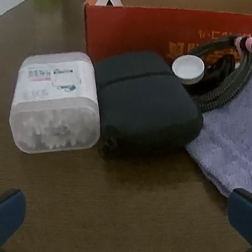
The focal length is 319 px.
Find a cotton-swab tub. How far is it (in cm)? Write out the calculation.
Pixel: (55, 105)
Edge pixels: (11, 106), (97, 98)
Size in the image = √((97 - 11)² + (106 - 98)²) = 86 px
Physical size ≈ 6.1 cm
Distance from the camera = focal length · physical size / size in the image = 319 · 6.1 / 86 = 22.6 cm
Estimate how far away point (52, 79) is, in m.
0.24
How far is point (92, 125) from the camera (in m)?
0.23
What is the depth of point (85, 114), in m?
0.22
